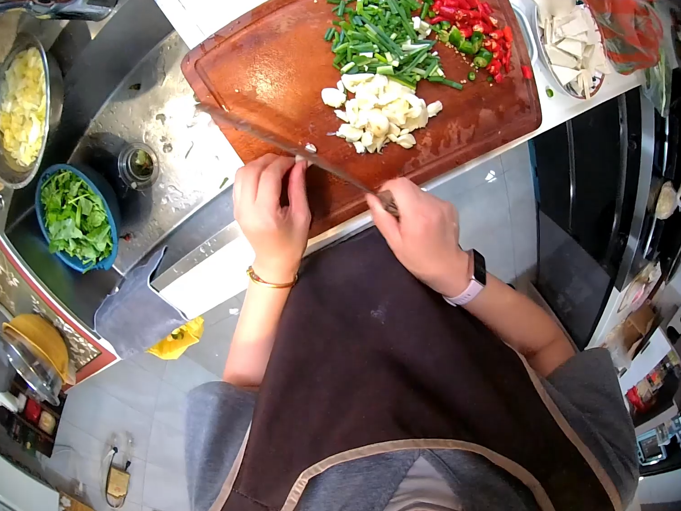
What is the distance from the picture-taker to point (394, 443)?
15.4cm

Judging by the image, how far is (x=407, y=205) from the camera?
0.24 metres

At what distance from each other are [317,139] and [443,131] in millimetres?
151

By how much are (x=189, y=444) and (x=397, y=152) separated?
0.41 m

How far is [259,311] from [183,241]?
0.37 m

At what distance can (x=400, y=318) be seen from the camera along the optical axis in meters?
0.27

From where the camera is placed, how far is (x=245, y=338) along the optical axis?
319 millimetres

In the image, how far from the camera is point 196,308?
0.45m

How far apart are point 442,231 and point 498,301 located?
115 mm

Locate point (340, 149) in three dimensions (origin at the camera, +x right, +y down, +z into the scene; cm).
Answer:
(0.1, -11.9, 29.7)

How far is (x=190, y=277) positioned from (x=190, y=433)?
287 millimetres

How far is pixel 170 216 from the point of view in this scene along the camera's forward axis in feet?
1.78

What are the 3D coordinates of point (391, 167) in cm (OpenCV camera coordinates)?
(6.1, -10.5, 31.7)

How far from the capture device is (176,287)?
0.43 meters

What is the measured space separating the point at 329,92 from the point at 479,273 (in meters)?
0.25

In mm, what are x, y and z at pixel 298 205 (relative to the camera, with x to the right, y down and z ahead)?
(-42, -50, 273)

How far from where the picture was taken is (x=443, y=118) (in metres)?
0.29

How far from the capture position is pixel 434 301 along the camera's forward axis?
0.949 ft
